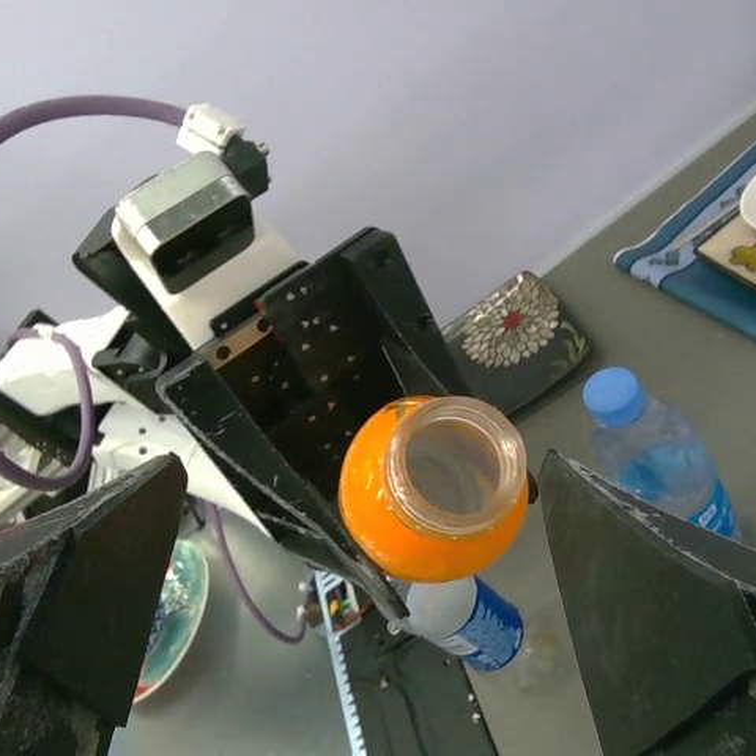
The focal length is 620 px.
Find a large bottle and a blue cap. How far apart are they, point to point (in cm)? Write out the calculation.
Large bottle: at (649, 449), depth ~ 37.7 cm
Blue cap: at (615, 394), depth ~ 35.7 cm
Offset in the image plane ~ 4.5 cm
Depth offset = 37.7 - 35.7 = 2.0 cm
Straight-line distance = sqrt(offset in the image plane**2 + depth offset**2) = sqrt(4.5**2 + 2.0**2) = 4.9 cm
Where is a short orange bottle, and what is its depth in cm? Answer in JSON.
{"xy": [435, 468], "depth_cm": 17.7}
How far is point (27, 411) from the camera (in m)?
0.52
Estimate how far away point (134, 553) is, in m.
0.12
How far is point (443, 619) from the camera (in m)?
0.41
